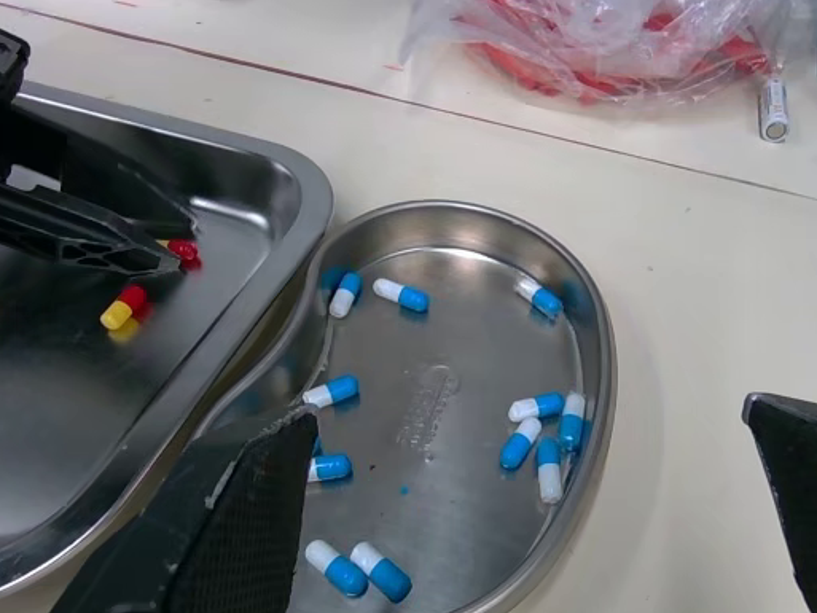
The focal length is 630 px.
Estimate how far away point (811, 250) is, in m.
0.284
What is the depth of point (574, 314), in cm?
23.7
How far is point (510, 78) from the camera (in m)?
0.363
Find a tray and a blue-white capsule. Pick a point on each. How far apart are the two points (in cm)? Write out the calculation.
Tray: at (465, 523), depth ≈ 18.9 cm
Blue-white capsule: at (515, 451), depth ≈ 20.2 cm
Offset across the image ≈ 2.6 cm
Depth offset = 20.2 − 18.9 = 1.3 cm
Distance = √(offset across the image² + depth offset²) = √(2.6² + 1.3²) = 2.9 cm
